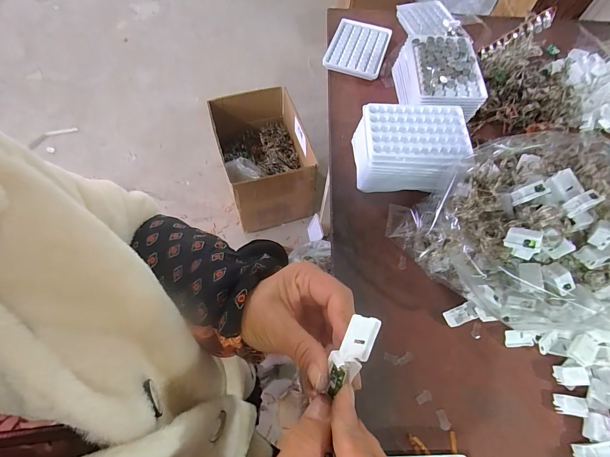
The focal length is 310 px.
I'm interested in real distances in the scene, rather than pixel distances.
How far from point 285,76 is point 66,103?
3.601ft

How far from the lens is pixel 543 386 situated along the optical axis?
32.8 cm

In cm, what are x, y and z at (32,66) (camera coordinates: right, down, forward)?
(-141.7, -84.3, 157.3)

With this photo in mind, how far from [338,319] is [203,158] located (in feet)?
4.12

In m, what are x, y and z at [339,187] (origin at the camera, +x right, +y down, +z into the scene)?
(0.048, -0.057, 0.424)

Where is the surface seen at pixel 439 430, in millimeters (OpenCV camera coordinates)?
(133, 200, 305)

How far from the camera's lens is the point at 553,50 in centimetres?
56.1

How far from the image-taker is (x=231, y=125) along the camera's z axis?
1.19 meters

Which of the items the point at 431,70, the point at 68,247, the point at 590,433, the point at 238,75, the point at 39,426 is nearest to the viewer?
the point at 39,426

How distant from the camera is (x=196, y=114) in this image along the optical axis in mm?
1396

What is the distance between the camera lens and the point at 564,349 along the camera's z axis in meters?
0.34

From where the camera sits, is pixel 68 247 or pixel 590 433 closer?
pixel 68 247

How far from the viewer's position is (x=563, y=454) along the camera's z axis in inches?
11.87

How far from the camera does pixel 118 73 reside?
1586 mm

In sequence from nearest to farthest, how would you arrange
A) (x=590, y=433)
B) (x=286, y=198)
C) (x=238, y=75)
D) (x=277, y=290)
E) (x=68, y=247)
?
(x=68, y=247)
(x=277, y=290)
(x=590, y=433)
(x=286, y=198)
(x=238, y=75)

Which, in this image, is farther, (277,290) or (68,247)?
(277,290)

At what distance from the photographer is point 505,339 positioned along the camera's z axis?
0.34 meters

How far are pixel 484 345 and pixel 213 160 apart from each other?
1.21 metres

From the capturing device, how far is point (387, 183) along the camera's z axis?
1.330ft

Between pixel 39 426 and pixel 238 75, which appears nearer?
pixel 39 426

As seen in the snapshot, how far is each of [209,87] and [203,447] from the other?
1.64m

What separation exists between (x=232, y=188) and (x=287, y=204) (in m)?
0.23
